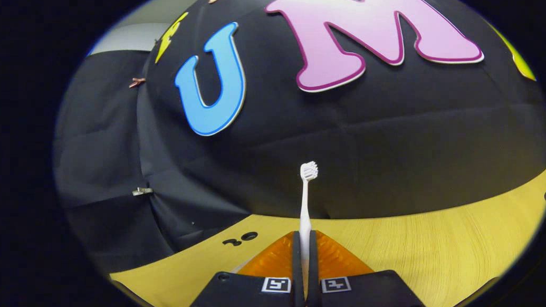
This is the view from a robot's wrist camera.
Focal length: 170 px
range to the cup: not in this picture
toothbrush position in the image: (305,212)
